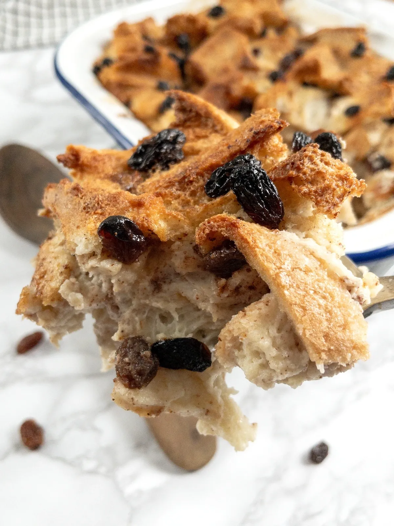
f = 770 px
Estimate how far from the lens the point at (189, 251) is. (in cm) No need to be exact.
19 centimetres

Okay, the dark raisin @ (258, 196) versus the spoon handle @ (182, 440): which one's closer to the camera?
the dark raisin

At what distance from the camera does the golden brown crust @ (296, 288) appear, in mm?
171 millimetres

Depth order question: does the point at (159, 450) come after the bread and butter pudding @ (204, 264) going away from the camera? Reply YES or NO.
YES

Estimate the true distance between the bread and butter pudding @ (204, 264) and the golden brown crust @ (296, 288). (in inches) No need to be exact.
1 inch

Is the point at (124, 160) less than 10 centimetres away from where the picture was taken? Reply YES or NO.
NO

